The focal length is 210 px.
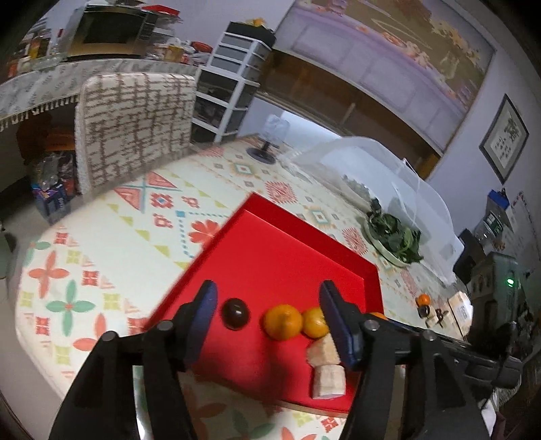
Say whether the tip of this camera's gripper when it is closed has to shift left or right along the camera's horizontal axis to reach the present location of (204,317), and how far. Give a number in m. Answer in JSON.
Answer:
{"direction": "left", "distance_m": 0.031}

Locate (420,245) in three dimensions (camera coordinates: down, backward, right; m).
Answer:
(0.049, -0.500, 0.452)

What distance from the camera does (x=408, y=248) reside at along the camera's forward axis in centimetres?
41.8

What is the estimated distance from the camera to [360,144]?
530 mm

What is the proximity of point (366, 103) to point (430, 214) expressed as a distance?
1.131 meters

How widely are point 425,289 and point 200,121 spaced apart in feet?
5.114

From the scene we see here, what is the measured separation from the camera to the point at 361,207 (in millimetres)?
536

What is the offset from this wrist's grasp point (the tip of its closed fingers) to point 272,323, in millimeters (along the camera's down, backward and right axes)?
(47, -39, 3)

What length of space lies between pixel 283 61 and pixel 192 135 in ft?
3.093

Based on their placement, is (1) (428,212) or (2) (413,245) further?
(1) (428,212)

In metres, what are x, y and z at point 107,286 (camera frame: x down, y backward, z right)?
(0.052, -0.141, -0.146)

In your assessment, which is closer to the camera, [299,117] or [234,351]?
[234,351]

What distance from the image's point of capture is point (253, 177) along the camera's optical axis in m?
0.405

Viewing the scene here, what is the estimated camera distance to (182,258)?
0.205 m

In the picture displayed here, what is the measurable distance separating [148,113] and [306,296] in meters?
0.533

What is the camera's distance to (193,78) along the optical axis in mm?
495

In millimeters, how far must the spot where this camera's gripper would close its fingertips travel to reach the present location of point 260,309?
85

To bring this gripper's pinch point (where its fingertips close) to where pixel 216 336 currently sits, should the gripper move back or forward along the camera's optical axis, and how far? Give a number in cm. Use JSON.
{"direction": "forward", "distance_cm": 3.0}

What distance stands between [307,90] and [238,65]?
0.579 m

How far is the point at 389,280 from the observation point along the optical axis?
1.184 ft

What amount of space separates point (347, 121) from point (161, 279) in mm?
1602

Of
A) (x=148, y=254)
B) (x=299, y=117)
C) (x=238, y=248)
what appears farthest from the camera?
(x=299, y=117)

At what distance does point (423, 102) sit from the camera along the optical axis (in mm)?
948

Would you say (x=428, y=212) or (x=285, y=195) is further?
(x=428, y=212)

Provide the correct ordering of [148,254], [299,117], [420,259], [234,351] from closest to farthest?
[234,351], [148,254], [420,259], [299,117]

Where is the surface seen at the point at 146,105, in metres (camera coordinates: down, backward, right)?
(-0.302, -0.375, -0.300)

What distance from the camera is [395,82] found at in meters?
0.960
